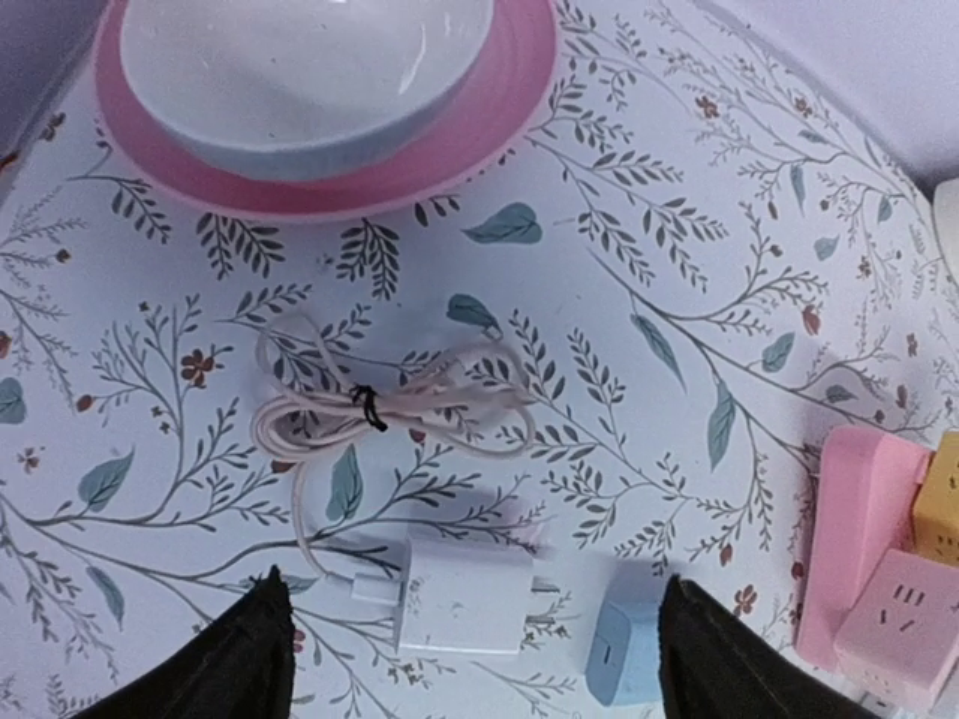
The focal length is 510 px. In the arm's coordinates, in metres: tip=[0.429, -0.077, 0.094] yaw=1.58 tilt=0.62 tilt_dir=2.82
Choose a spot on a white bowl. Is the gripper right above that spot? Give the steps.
White bowl: at (315, 90)
Spot straight below the gripper: (430, 541)
Gap right in the picture ~ -0.048 m
Gap up in the picture ~ 0.160 m
Picture right, in the arm's axes = (cos(yaw), sin(yaw)) = (cos(1.58), sin(1.58)) = (-0.009, 1.000)
Picture up, in the arm's axes = (-sin(yaw), cos(yaw)) = (-1.000, -0.009)
Move = gap right * picture right + gap up * picture up = -0.048 * (-0.009, 1.000) + 0.160 * (-1.000, -0.009) = (-0.160, -0.049) m
New position = tip + move = (0.429, -0.077) + (-0.160, -0.049) = (0.269, -0.126) m
Length of the move = sqrt((-0.160)**2 + (-0.049)**2) = 0.167 m
Lined up (within 0.02 m)? 0.167 >= 0.02, so no
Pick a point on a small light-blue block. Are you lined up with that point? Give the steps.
Small light-blue block: at (627, 647)
Spot straight below the gripper: (430, 541)
Gap right in the picture ~ 0.072 m
Gap up in the picture ~ -0.049 m
Picture right, in the arm's axes = (cos(yaw), sin(yaw)) = (cos(1.58), sin(1.58)) = (-0.009, 1.000)
Picture up, in the arm's axes = (-sin(yaw), cos(yaw)) = (-1.000, -0.009)
Move = gap right * picture right + gap up * picture up = 0.072 * (-0.009, 1.000) + (-0.049) * (-1.000, -0.009) = (0.048, 0.072) m
New position = tip + move = (0.429, -0.077) + (0.048, 0.072) = (0.477, -0.005) m
Length of the move = sqrt(0.048**2 + 0.072**2) = 0.087 m
Lined up (within 0.02 m)? 0.087 >= 0.02, so no
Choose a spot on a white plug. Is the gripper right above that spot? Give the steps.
White plug: at (465, 596)
Spot straight below the gripper: (430, 541)
Gap right in the picture ~ 0.010 m
Gap up in the picture ~ -0.019 m
Picture right, in the arm's axes = (cos(yaw), sin(yaw)) = (cos(1.58), sin(1.58)) = (-0.009, 1.000)
Picture up, in the arm's axes = (-sin(yaw), cos(yaw)) = (-1.000, -0.009)
Move = gap right * picture right + gap up * picture up = 0.010 * (-0.009, 1.000) + (-0.019) * (-1.000, -0.009) = (0.019, 0.010) m
New position = tip + move = (0.429, -0.077) + (0.019, 0.010) = (0.448, -0.067) m
Length of the move = sqrt(0.019**2 + 0.010**2) = 0.021 m
Lined up (within 0.02 m)? 0.021 >= 0.02, so no
